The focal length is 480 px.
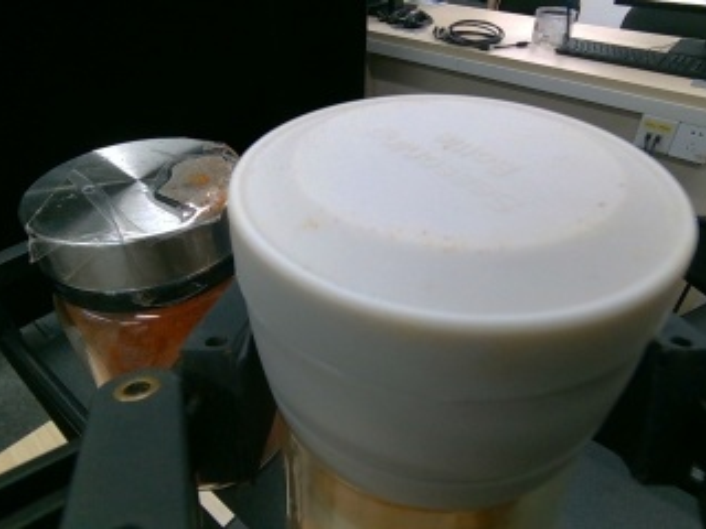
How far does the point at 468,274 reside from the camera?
0.05 meters

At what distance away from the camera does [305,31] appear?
1.12m

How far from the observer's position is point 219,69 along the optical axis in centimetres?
108.0

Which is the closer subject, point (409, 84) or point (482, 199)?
point (482, 199)

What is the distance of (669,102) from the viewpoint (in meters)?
1.16

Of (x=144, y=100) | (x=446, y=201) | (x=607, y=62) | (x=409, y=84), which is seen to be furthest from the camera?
(x=409, y=84)

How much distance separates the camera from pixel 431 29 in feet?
5.41

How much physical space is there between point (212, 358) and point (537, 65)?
1.50 metres

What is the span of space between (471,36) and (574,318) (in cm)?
172.3

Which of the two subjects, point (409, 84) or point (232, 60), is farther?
point (409, 84)

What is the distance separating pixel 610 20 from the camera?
62.44 inches

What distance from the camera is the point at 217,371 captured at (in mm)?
74

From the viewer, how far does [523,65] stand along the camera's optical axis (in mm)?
1361

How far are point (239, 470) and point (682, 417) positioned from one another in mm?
71

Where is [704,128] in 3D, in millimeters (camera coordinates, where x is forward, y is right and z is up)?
(1135, 875, 338)

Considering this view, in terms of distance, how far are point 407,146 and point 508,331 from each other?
0.113ft

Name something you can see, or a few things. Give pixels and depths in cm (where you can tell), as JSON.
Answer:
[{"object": "silver-lidded jar", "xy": [129, 217]}, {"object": "white-lidded jar", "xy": [455, 254], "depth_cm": 5.2}, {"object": "keyboard", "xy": [643, 56], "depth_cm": 131.5}]

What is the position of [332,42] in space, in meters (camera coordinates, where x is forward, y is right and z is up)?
(1.163, -0.049, 0.537)
